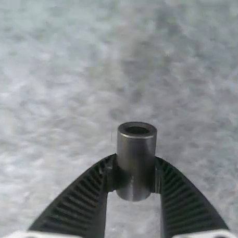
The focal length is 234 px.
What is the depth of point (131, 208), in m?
0.150
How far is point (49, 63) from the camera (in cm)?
12.5
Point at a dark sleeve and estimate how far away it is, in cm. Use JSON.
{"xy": [136, 151], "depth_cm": 10.6}
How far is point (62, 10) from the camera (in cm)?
11.6
